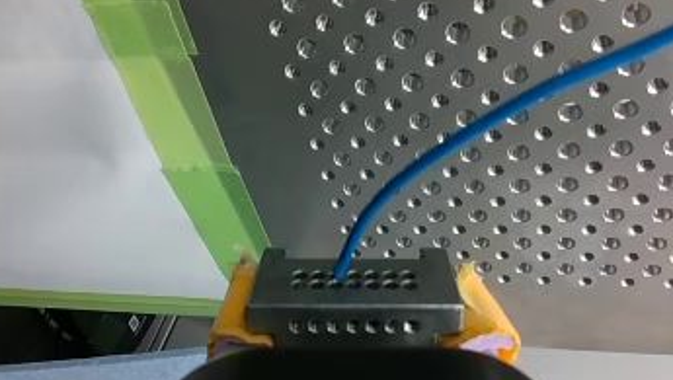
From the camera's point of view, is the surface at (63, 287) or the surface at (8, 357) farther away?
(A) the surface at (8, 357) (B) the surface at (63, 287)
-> A
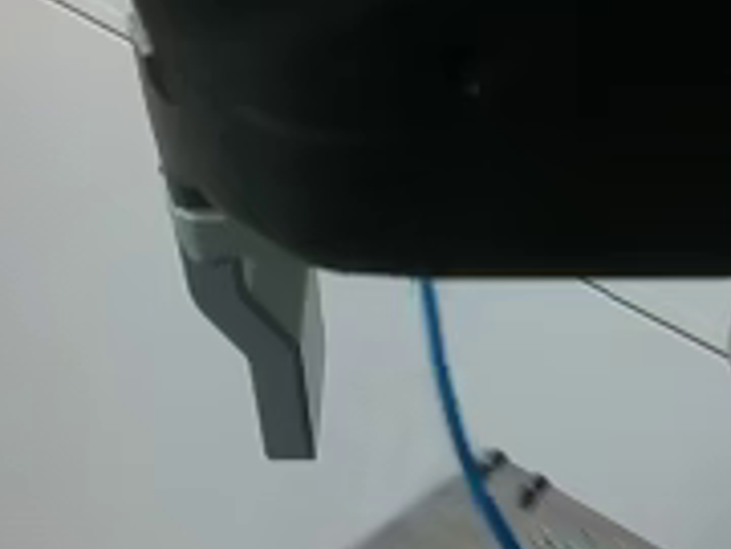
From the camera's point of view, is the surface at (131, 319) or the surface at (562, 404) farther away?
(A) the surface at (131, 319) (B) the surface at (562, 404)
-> A
